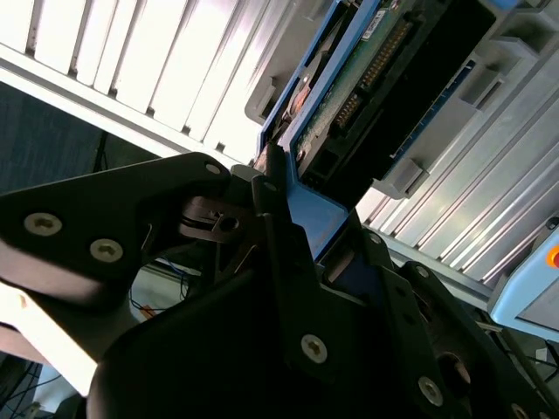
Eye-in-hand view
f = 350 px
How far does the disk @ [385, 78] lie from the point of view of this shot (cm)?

11.5 cm

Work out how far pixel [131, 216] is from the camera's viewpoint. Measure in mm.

79 mm

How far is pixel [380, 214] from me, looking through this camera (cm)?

41.9 cm

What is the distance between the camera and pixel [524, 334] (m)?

1.740 m

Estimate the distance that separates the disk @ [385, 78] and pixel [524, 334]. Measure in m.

2.145 m

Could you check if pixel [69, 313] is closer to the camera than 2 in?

no

